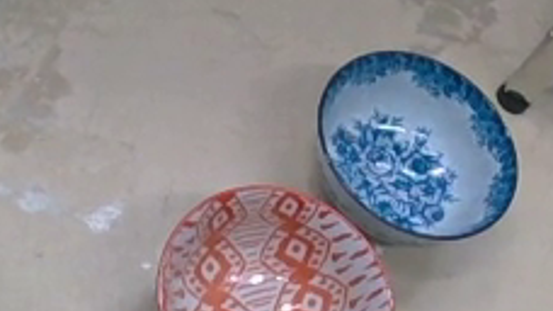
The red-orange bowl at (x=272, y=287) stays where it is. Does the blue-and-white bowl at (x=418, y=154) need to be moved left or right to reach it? left
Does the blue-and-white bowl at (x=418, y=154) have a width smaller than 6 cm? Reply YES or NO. NO
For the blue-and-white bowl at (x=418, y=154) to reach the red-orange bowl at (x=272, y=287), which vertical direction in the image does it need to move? down
